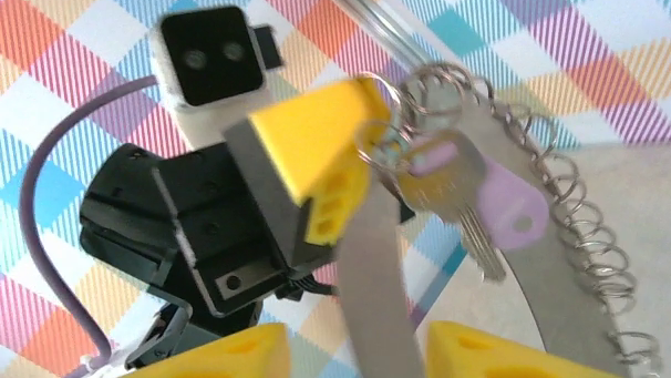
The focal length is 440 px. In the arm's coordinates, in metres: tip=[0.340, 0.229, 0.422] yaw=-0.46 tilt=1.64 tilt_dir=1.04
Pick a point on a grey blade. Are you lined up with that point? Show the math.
Grey blade: at (362, 310)
Going straight down, the gripper lands at: (366, 352)
Offset right in the image ≈ 0.003 m
Offset up in the image ≈ 0.008 m
Image right, in the arm's axes = (cos(yaw), sin(yaw)) = (cos(-0.46), sin(-0.46)) = (0.896, -0.444)
Image up, in the arm's axes = (-sin(yaw), cos(yaw)) = (0.444, 0.896)
Move = offset right × image right + offset up × image up = 0.003 × (0.896, -0.444) + 0.008 × (0.444, 0.896) = (0.006, 0.006) m
Goal = tip + move = (0.340, 0.229) + (0.006, 0.006) = (0.346, 0.235) m
Distance to move = √(0.006² + 0.006²) = 0.008 m
Lined up (within 0.02 m)? 0.008 < 0.02, so yes
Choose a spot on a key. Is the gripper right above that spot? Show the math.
Key: at (444, 190)
Going straight down, the gripper lands at: (366, 352)
Offset right in the image ≈ 0.031 m
Offset up in the image ≈ 0.042 m
Image right, in the arm's axes = (cos(yaw), sin(yaw)) = (cos(-0.46), sin(-0.46)) = (0.896, -0.444)
Image up, in the arm's axes = (-sin(yaw), cos(yaw)) = (0.444, 0.896)
Move = offset right × image right + offset up × image up = 0.031 × (0.896, -0.444) + 0.042 × (0.444, 0.896) = (0.046, 0.024) m
Goal = tip + move = (0.340, 0.229) + (0.046, 0.024) = (0.386, 0.253) m
Distance to move = √(0.046² + 0.024²) = 0.052 m
Lined up (within 0.02 m)? 0.052 ≥ 0.02, so no
